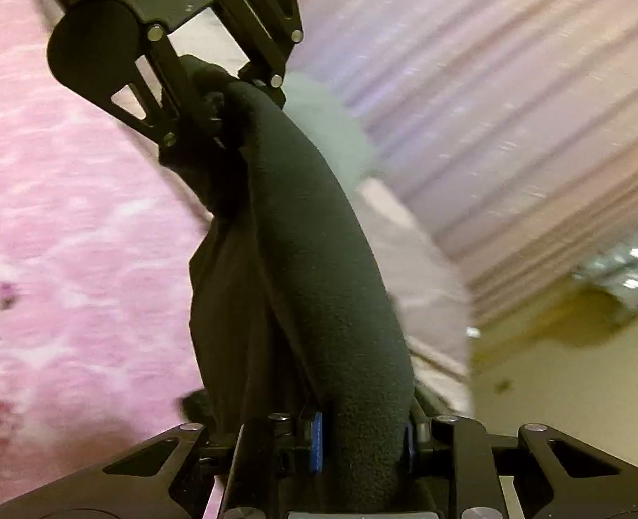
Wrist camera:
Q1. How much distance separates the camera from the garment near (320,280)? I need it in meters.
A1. 0.12

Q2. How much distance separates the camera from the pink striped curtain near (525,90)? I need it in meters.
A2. 1.56

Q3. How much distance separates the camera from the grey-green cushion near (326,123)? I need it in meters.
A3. 0.92

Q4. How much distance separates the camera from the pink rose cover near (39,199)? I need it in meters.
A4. 0.65

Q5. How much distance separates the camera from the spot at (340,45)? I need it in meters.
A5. 1.78

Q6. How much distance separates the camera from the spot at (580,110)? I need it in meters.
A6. 1.49

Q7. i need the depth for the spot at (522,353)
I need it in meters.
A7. 2.11

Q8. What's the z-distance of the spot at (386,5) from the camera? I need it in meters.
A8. 1.62

